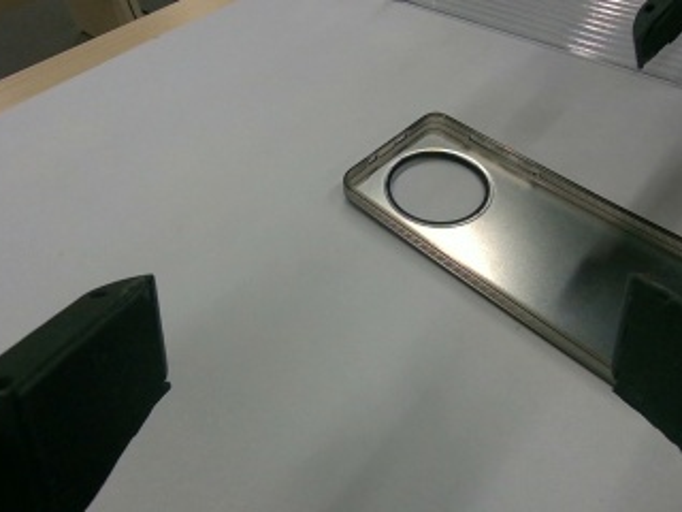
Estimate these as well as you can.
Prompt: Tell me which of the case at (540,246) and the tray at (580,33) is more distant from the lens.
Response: The tray.

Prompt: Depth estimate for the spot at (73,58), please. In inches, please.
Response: Approximately 16.4 inches.

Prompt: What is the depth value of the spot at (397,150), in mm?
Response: Approximately 270 millimetres.

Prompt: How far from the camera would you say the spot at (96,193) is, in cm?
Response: Approximately 26.7 centimetres.

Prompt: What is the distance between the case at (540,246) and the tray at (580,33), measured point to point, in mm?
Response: Approximately 209 millimetres.

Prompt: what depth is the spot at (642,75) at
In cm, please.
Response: Approximately 30.2 centimetres.

